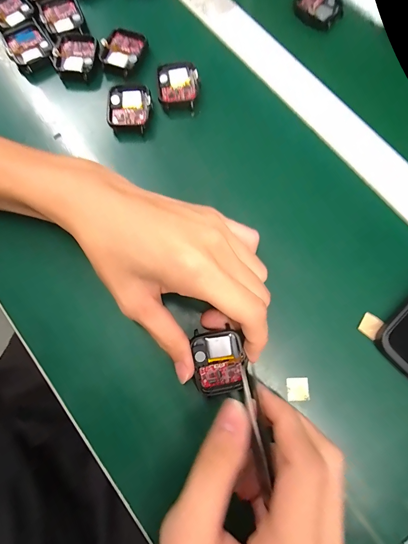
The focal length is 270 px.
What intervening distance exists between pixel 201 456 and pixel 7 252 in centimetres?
20.7

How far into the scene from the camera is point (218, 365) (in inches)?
7.72

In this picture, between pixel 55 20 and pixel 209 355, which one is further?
pixel 55 20

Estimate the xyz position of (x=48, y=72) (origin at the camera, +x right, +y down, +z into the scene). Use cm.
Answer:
(-14.8, -19.0, 26.1)

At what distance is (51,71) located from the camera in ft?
0.855

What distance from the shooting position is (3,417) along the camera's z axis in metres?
0.311

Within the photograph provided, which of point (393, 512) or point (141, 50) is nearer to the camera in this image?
point (393, 512)

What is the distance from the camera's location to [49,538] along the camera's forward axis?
0.297 m

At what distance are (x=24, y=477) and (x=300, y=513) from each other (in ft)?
1.075

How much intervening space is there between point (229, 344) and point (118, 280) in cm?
8.9

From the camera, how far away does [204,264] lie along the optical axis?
15.0 centimetres

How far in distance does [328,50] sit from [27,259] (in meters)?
0.604

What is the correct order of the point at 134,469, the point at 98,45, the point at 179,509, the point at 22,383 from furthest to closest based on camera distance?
the point at 22,383, the point at 98,45, the point at 134,469, the point at 179,509

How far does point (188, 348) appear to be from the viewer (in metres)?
0.188

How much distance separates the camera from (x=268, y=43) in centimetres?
27.1

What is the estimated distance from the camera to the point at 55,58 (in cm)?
24.9

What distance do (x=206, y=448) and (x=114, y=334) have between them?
105mm

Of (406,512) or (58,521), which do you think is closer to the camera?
(406,512)

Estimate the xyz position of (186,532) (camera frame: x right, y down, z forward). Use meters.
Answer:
(-0.008, 0.125, 0.133)

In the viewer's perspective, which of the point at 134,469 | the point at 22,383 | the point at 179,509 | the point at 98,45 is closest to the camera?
the point at 179,509

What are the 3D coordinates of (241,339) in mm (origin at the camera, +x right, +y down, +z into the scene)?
(26, 48, 194)

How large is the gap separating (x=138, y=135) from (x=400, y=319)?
0.259 metres

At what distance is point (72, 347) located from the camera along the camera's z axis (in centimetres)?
20.8
